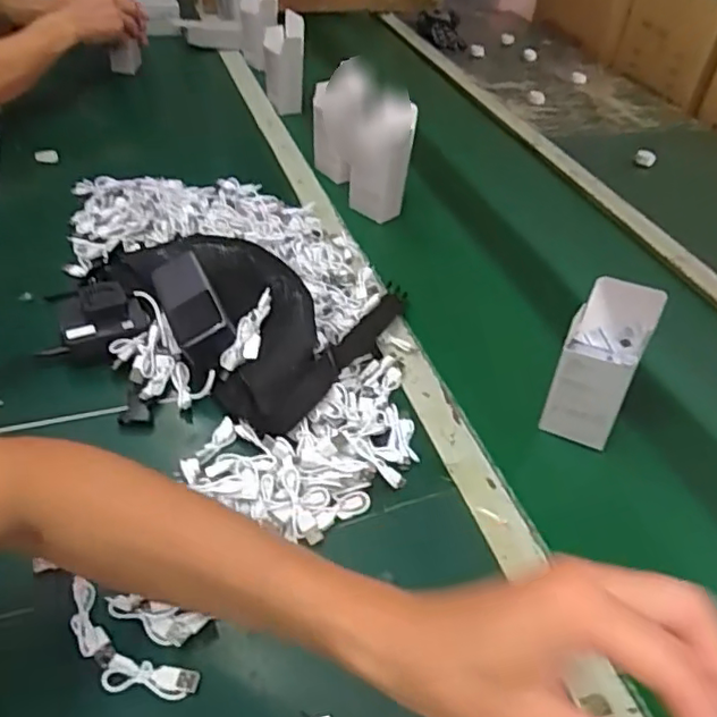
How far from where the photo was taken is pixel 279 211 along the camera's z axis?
2.742 ft

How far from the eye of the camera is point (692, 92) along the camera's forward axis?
61.39 inches

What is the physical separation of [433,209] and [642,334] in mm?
397

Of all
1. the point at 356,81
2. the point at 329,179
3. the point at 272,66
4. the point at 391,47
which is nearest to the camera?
the point at 356,81

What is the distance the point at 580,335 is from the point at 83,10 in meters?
0.924

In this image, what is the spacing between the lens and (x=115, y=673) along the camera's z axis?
0.432m

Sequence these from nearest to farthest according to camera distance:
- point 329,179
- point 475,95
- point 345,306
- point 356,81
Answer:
point 345,306 < point 356,81 < point 329,179 < point 475,95

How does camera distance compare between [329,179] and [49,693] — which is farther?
[329,179]

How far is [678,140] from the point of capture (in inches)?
45.05

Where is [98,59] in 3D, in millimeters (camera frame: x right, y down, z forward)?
(-421, -483, 1066)

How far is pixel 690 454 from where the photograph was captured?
23.32 inches

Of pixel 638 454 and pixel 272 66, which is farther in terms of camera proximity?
pixel 272 66

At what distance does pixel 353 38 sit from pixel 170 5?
36.7 cm

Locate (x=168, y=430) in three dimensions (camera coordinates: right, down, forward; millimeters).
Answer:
(-173, 66, 602)

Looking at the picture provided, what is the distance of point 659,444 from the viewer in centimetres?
60.2

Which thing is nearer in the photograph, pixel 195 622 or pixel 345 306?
pixel 195 622

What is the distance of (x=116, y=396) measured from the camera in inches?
24.33

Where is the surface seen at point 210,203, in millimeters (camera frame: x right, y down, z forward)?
(-192, -201, 855)

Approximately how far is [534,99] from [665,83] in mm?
590

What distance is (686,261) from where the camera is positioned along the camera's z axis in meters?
0.863

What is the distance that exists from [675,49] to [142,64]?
3.997 ft

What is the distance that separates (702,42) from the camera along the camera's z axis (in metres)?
1.521

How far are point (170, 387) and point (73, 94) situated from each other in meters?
0.698
